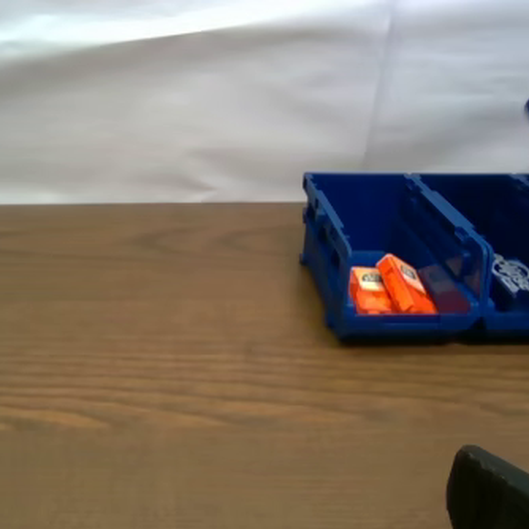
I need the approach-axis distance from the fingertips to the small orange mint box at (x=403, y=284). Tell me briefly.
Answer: 29.5cm.
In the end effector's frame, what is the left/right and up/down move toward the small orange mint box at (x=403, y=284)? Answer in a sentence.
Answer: Move the gripper 14.6cm right and 10.2cm down.
